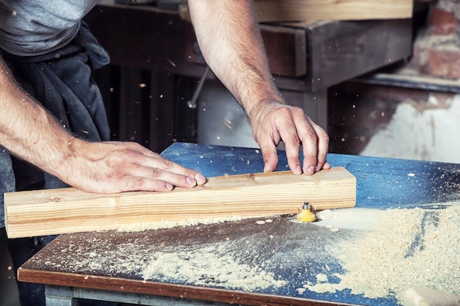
How far apart are the wooden plank at pixel (178, 202) and the point at (40, 219) in real space, point to point?

~0.18 m.

Distance of the wooden plank at pixel (178, 202) from camera < 0.59 m?

No.

ok so the point at (259, 81) and the point at (40, 219), which one is further away from the camera in this shot

The point at (259, 81).

What's the distance from my viewpoint to the point at (69, 169)?

~1.39 m.

Need depth of the point at (104, 238) from the camera.

~1.34 m.

